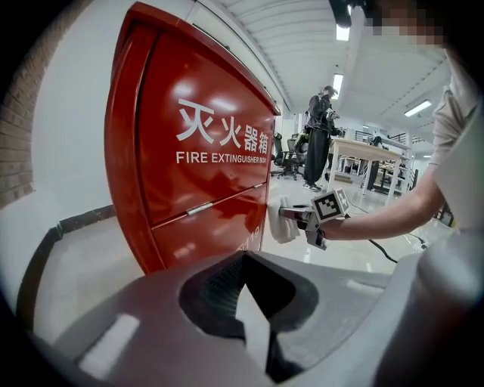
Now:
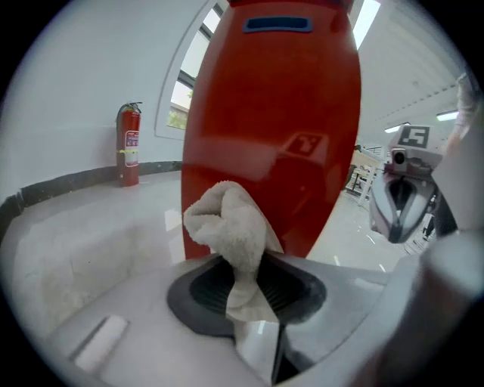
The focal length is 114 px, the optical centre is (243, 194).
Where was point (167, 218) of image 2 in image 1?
hidden
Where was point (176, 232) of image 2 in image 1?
hidden
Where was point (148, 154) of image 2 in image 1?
hidden
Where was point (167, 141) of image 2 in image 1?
hidden
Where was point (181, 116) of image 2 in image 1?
hidden
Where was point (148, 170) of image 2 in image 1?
hidden
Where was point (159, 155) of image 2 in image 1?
hidden
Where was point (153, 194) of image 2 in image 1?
hidden
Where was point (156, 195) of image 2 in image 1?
hidden
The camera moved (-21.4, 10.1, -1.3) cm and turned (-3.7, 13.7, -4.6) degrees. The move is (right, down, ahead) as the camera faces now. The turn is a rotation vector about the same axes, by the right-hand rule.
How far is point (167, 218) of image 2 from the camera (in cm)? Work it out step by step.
In image 1: hidden, so can't triangulate
Depth ≈ 34.8 cm
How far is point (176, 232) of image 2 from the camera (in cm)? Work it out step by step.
In image 1: hidden, so can't triangulate
Depth ≈ 30.3 cm
